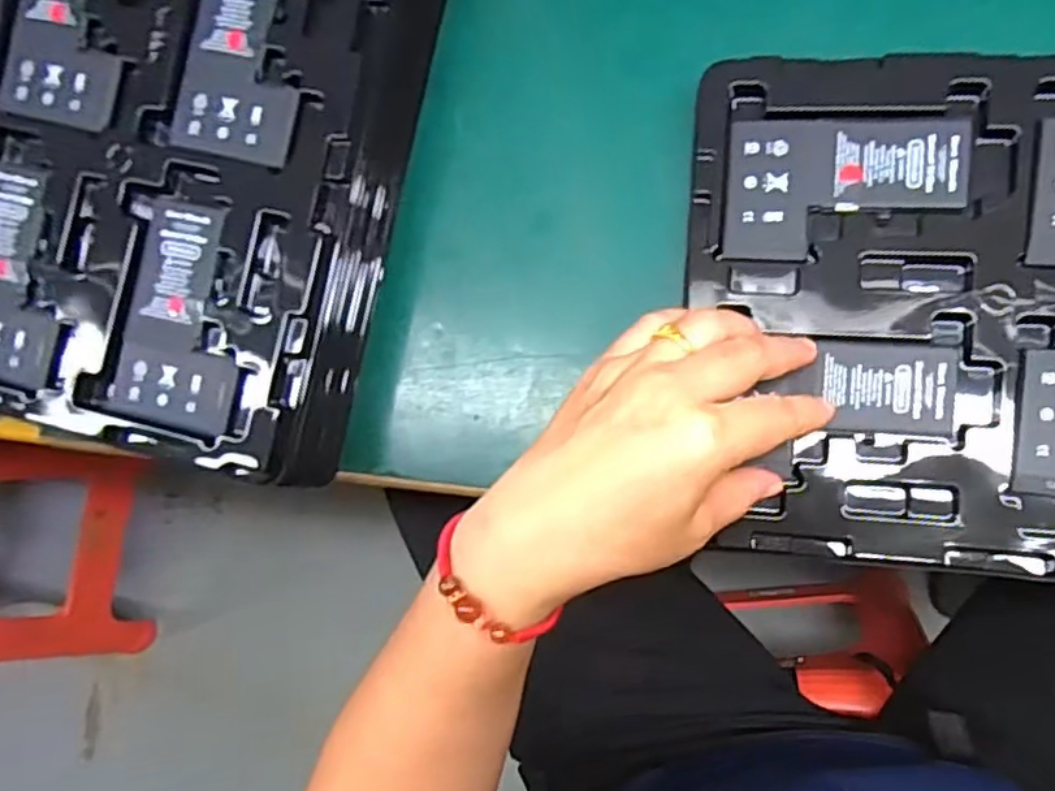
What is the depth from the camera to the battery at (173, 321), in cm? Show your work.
Opposite edges: (212, 208), (164, 430)
Real size across the view: about 10.7 cm
Size in pixels = sqrt((212 - 164)^2 + (430 - 208)^2) = 227 px
Focal length: about 770 px
Depth = focal length * real size / size in pixels = 770 * 10.7 / 227 = 36.3 cm
